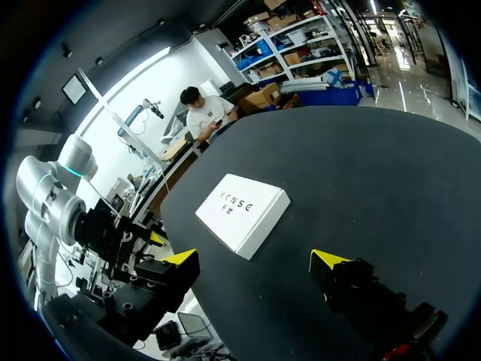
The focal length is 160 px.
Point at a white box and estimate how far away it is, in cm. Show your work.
Location: (243, 208)
Endpoints: (220, 239), (262, 183)
Size in the image = √((262 - 220)² + (239 - 183)²) = 70 px
Physical size ≈ 14.2 cm
Distance = focal length · physical size / size in the image = 160 · 14.2 / 70 = 32.5 cm
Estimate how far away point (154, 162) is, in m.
1.39
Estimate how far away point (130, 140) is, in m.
1.21
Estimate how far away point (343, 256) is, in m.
0.19
